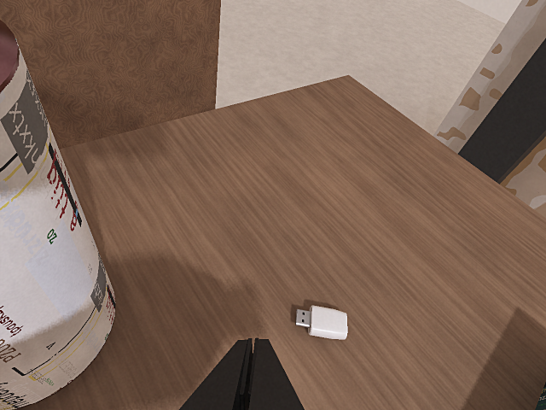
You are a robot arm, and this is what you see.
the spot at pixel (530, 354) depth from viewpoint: 6.9 inches.
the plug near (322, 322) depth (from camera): 6.3 inches.
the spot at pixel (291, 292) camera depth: 6.9 inches.
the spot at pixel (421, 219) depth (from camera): 9.0 inches.
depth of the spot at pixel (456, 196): 9.8 inches.
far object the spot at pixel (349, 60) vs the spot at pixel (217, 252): The spot at pixel (349, 60).
